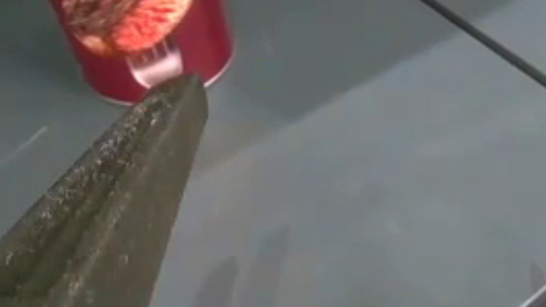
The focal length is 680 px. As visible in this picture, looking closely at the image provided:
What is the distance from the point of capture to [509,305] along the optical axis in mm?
179

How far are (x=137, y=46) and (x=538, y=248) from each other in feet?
0.482

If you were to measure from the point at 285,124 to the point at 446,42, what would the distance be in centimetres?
7.4

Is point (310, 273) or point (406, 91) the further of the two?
point (406, 91)

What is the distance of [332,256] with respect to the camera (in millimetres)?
200

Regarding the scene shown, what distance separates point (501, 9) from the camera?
0.877ft

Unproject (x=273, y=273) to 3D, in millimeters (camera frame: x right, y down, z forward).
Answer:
(1, 35, 200)

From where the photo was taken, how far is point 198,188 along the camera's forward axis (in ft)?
0.759

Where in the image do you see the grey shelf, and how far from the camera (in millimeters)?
(435, 174), 215 millimeters

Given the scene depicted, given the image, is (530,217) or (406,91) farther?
(406,91)

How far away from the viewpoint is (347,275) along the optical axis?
0.195 meters

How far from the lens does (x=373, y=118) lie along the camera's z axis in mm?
235

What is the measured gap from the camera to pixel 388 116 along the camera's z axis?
0.771ft

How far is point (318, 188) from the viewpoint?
21.8cm

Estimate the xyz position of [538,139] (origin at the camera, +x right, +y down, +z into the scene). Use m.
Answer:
(0.090, -0.005, 0.217)

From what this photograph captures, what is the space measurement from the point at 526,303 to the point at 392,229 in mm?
45

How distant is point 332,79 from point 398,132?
1.45 inches
